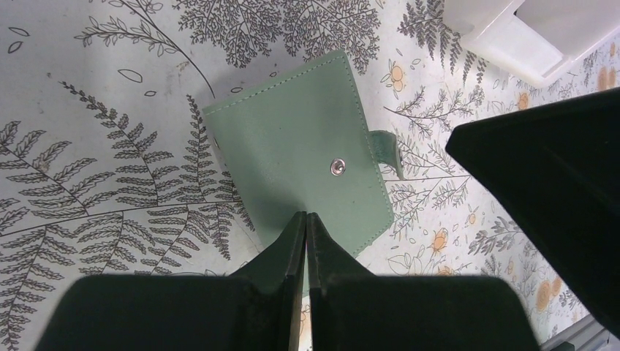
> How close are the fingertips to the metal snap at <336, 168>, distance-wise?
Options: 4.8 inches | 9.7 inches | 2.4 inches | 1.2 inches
1.2 inches
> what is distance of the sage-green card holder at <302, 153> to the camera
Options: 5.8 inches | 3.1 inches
5.8 inches
